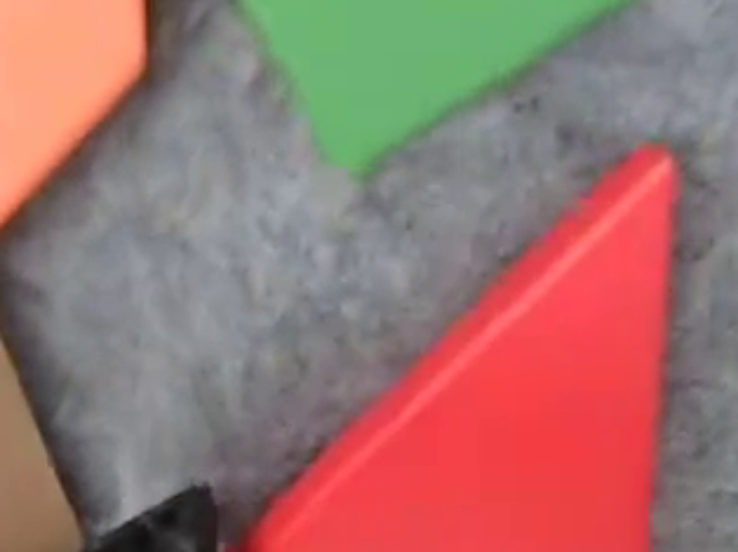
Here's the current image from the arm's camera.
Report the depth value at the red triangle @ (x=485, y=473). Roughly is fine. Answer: About 0.12 metres
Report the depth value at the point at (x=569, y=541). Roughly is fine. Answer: About 0.12 metres
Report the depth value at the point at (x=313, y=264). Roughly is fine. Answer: About 0.12 metres
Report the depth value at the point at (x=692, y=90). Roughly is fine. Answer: About 0.12 metres
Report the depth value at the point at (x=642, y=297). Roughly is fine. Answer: About 0.11 metres
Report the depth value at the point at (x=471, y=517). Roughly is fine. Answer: About 0.12 metres
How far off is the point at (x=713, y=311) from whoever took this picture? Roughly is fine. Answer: About 0.12 metres
